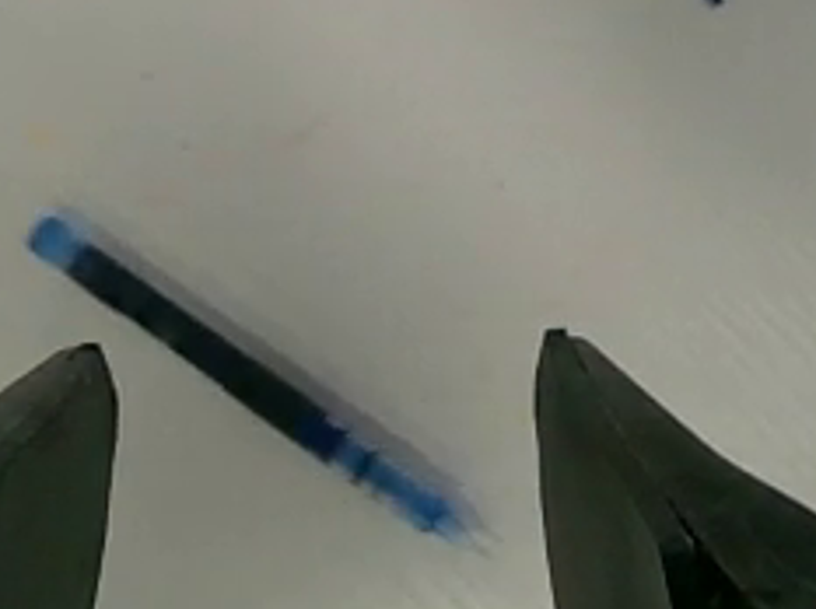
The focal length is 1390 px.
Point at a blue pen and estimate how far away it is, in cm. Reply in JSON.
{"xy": [64, 246], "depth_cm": 31.4}
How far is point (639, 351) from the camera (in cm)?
27.5
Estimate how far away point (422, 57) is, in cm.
28.8
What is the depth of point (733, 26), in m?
0.269
